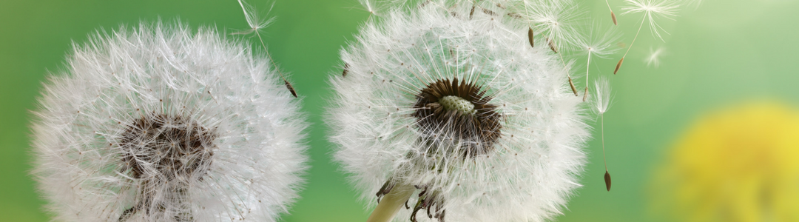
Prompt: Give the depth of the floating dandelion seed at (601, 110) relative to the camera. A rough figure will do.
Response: 69 mm

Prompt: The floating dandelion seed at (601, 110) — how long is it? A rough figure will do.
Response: 18 mm

